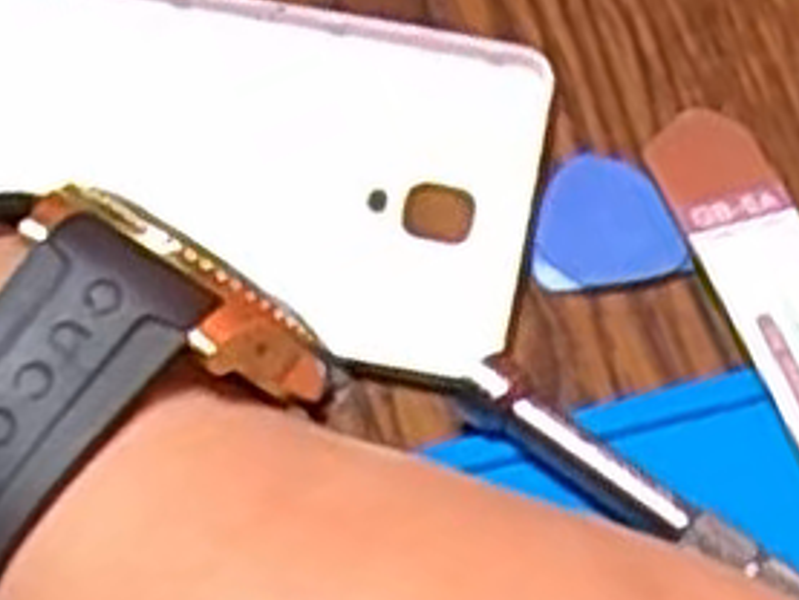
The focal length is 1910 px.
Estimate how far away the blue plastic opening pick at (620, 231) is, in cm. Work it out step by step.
Opposite edges: (530, 254), (689, 254)
Actual size ≈ 2.8 cm
Size in the image = 689 - 530 = 159 px
Distance from the camera = focal length · actual size / size in the image = 1910 · 2.8 / 159 = 33.6 cm
